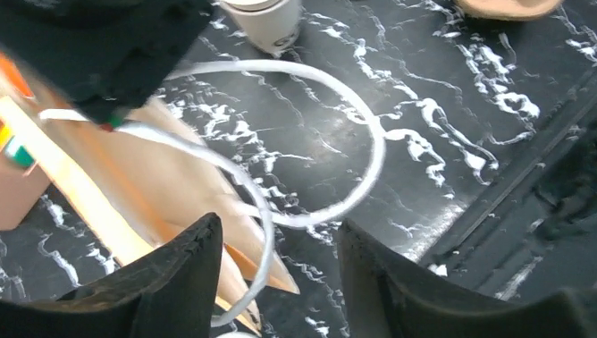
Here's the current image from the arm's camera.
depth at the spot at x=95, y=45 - 112mm
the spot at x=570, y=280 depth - 394mm
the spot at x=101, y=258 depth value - 444mm
